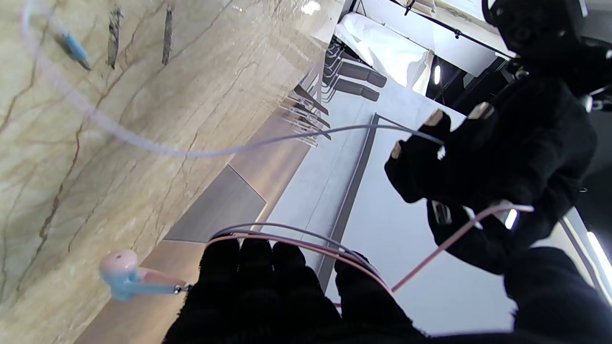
Q1. What's the camera's distance to point x=524, y=60, in cm?
A1. 18.6 cm

Q2. Find a blue plug and give the pixel. (Use "N/A" if it's out of view.)
A2. x=74, y=48

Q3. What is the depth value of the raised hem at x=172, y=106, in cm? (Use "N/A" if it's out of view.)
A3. N/A

